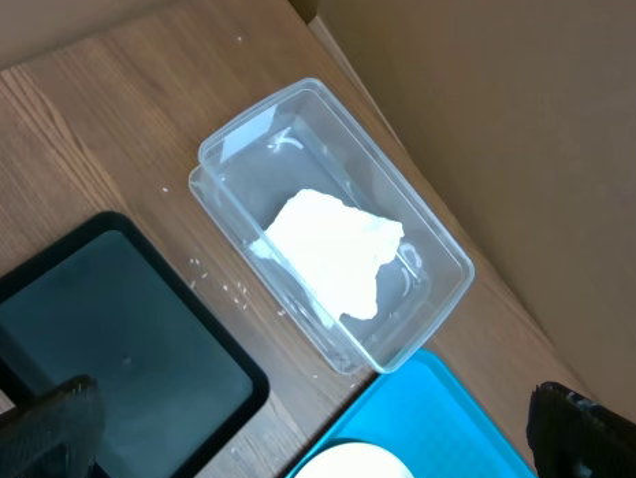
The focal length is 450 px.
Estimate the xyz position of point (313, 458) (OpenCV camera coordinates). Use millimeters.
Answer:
(-5, 251, 507)

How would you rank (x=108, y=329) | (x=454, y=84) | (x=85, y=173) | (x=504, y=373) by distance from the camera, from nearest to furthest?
(x=108, y=329), (x=85, y=173), (x=454, y=84), (x=504, y=373)

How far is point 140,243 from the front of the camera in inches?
19.98

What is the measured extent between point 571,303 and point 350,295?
0.322m

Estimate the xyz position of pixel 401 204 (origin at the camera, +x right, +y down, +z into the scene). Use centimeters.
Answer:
(10.6, -4.3, 56.4)

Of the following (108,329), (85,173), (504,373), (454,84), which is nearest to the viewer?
(108,329)

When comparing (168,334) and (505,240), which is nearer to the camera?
(168,334)

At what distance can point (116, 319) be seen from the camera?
478mm

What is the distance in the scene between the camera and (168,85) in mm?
579

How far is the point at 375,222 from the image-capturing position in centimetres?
58.2

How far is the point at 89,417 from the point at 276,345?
456 millimetres

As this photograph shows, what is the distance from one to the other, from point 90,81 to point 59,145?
9.4cm

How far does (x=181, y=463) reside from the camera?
0.461 meters

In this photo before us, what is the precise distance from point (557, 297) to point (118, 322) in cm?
57.8

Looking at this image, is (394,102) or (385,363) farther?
(394,102)

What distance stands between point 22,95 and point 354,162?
401 millimetres

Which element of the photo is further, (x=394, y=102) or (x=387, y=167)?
(x=394, y=102)

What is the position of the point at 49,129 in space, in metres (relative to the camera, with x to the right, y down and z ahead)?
(-0.310, -0.126, 0.512)

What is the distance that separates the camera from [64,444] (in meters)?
0.081

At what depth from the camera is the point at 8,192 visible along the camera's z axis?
1.571 ft

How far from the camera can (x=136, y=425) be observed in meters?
0.456

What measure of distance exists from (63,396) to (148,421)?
43.3 centimetres

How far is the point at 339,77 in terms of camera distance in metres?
0.683
